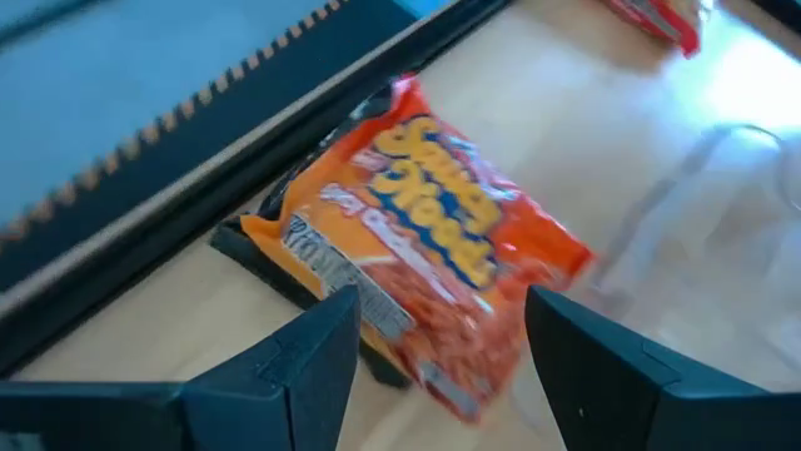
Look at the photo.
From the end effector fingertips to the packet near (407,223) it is 0.073 m.
